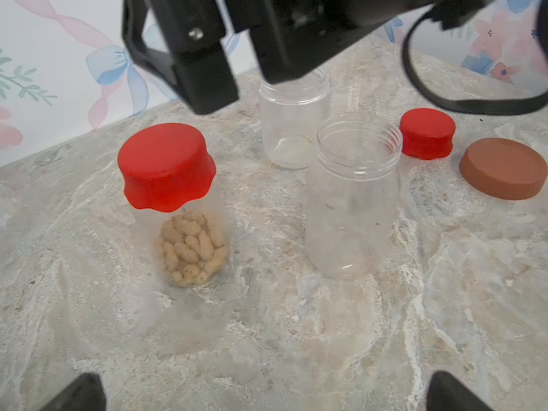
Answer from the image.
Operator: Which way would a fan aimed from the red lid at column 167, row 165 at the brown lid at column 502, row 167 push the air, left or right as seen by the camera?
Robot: right
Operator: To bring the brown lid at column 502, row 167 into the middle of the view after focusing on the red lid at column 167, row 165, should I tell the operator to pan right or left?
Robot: right
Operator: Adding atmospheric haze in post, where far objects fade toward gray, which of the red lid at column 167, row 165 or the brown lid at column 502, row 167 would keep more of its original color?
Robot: the red lid
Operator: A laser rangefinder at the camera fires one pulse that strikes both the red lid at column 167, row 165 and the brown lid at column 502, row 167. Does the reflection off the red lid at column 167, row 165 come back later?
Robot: no
